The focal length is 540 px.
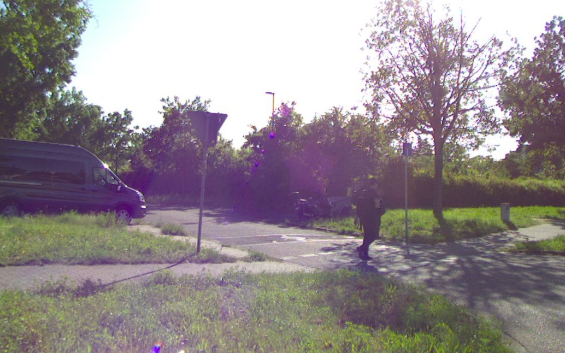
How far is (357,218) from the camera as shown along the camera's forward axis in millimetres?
12544

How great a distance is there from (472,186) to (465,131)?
1361 cm

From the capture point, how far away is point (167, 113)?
38583 mm

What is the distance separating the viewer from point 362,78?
69.5ft

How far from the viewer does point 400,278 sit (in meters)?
9.37

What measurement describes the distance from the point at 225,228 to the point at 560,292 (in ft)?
39.8

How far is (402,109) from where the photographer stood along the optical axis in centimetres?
2274

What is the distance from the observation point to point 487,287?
8806mm

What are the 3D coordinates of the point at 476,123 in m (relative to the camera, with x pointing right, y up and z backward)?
(8.12, 2.16, -23.76)

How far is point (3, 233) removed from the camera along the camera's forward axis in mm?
10169

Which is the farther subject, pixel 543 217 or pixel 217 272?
pixel 543 217

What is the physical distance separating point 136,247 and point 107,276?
268cm

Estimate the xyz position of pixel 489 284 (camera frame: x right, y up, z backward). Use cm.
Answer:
(329, -168, -897)

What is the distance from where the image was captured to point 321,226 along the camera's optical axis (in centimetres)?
2089

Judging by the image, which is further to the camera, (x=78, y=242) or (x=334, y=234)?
(x=334, y=234)

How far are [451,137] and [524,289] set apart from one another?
679 inches

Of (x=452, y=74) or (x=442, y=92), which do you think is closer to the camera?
(x=442, y=92)

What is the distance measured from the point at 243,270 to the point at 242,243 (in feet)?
19.0

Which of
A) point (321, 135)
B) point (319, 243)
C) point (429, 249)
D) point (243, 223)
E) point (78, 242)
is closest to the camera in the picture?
point (78, 242)

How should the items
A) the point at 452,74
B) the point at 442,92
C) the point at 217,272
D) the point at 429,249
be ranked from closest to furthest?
the point at 217,272, the point at 429,249, the point at 442,92, the point at 452,74

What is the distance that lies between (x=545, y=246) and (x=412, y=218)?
6612 mm

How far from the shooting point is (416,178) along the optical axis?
36876 millimetres

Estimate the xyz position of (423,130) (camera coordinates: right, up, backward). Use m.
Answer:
(5.73, 1.82, -22.85)
